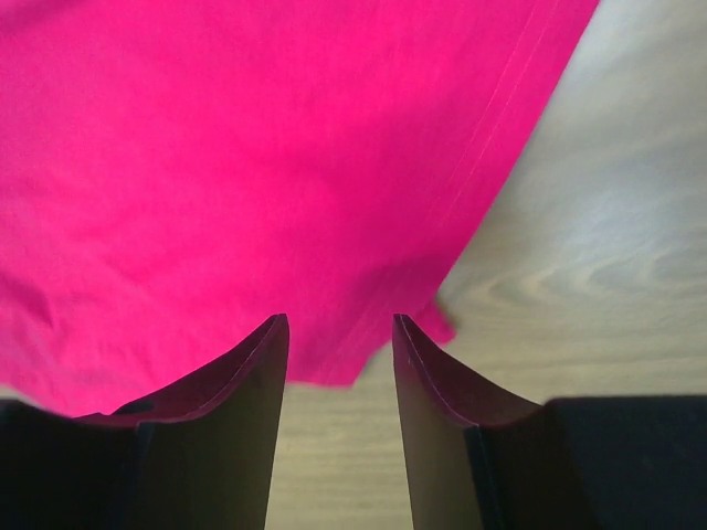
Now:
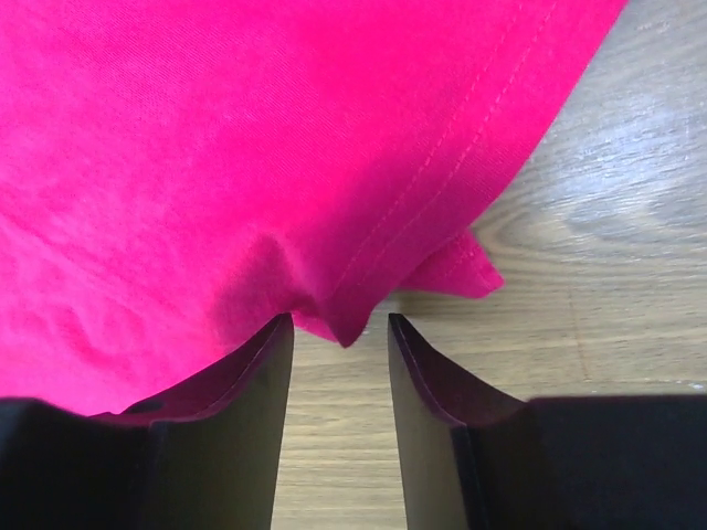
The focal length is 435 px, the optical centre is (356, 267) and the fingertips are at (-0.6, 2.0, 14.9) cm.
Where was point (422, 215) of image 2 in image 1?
[402, 287]
